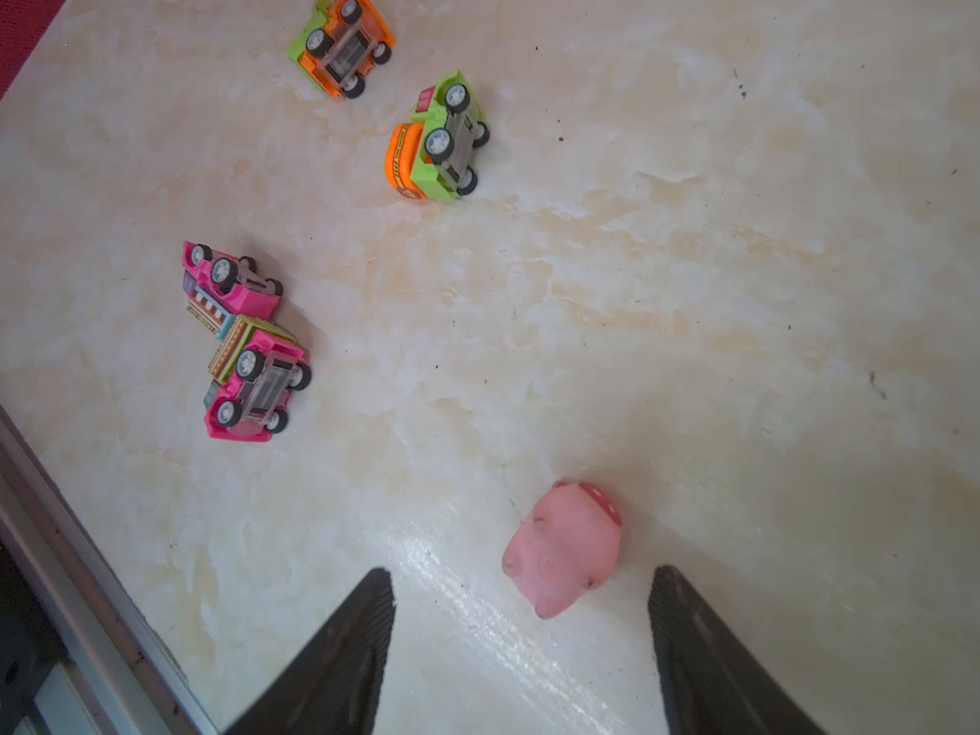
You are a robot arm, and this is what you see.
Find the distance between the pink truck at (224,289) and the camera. Roughly 0.199m
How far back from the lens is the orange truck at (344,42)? Roughly 0.215m
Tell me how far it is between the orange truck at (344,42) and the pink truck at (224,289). Roughly 0.133m
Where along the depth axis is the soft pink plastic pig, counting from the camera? Roughly 0.135m
